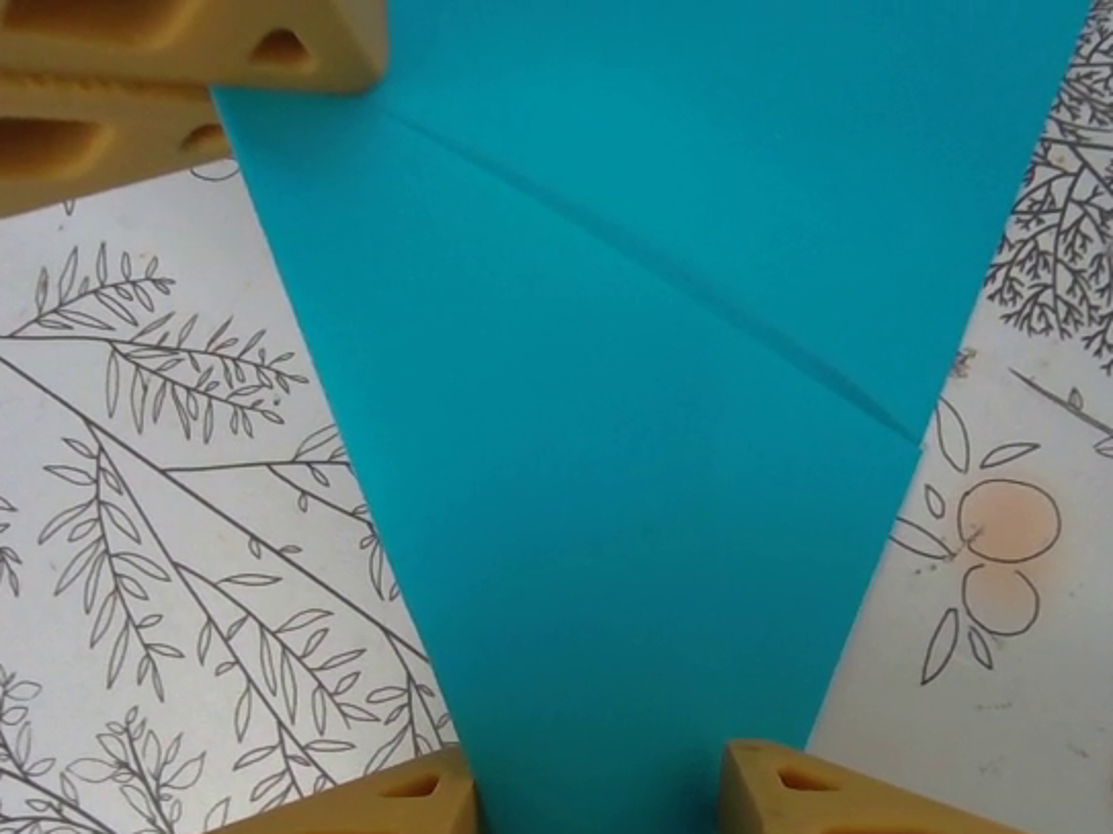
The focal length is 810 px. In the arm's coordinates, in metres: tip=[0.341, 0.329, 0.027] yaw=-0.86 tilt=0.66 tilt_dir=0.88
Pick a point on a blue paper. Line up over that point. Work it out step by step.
Blue paper: pixel (634, 265)
Where the gripper would land: (610, 780)
Error right in the image ≈ 0.005 m
Error up in the image ≈ 0.062 m
Image right, in the arm's axes = (cos(yaw), sin(yaw)) = (cos(-0.86), sin(-0.86)) = (0.652, -0.758)
Image up, in the arm's axes = (-sin(yaw), cos(yaw)) = (0.758, 0.652)
Move = error right × image right + error up × image up = 0.005 × (0.652, -0.758) + 0.062 × (0.758, 0.652) = (0.050, 0.037) m
New position = tip + move = (0.341, 0.329) + (0.050, 0.037) = (0.391, 0.366) m
Length of the move = √(0.050² + 0.037²) = 0.062 m
Lined up before moving (within 0.02 m)? 0.062 ≥ 0.02, so no
